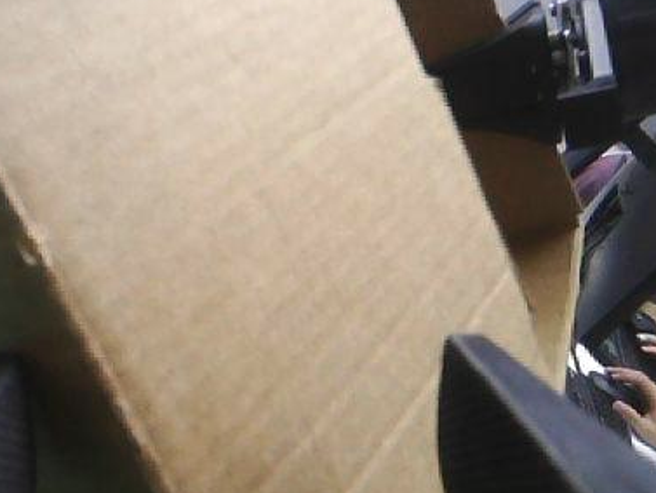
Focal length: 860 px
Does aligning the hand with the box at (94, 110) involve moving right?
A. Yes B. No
B
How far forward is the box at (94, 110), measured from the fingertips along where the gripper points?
0.018 m
